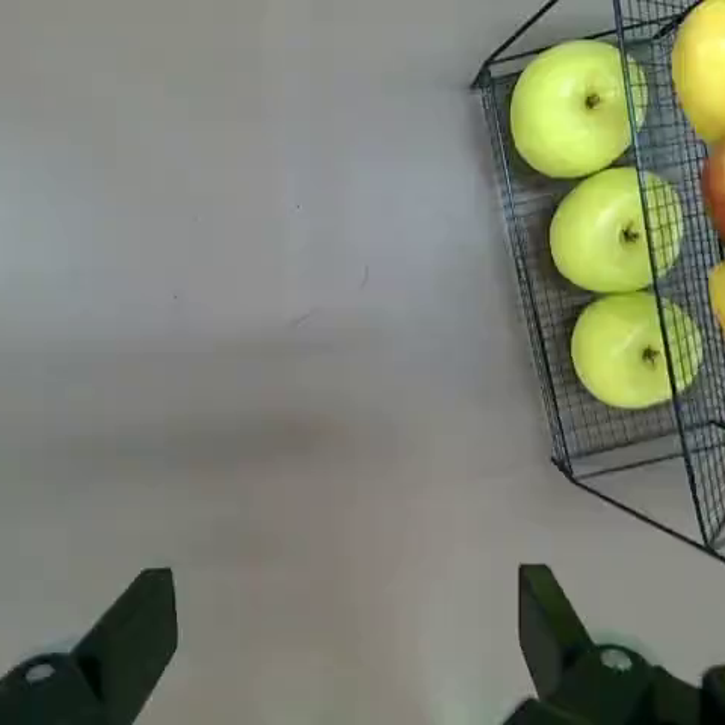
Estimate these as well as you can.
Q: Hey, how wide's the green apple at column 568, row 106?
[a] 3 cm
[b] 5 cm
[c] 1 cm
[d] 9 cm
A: d
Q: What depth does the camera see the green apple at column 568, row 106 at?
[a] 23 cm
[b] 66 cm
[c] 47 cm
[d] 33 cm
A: c
